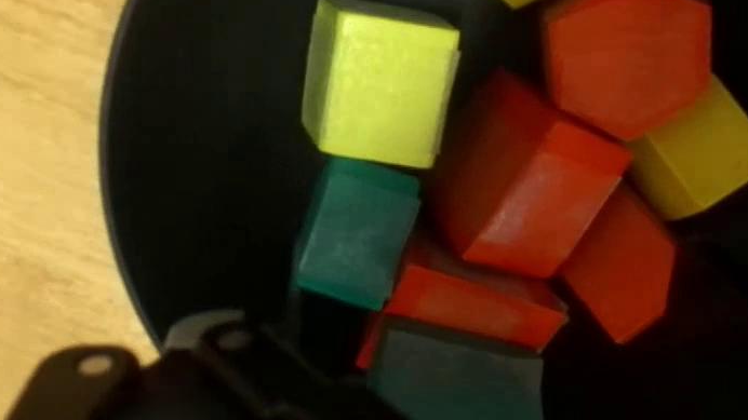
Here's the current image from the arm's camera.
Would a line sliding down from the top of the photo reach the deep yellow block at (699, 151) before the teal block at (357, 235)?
Yes

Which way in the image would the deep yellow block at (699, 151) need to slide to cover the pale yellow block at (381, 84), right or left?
Left

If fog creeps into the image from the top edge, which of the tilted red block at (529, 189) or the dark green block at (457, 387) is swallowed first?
The tilted red block

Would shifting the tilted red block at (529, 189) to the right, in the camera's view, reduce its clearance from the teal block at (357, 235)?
No

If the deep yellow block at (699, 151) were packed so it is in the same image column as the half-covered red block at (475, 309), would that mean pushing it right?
No

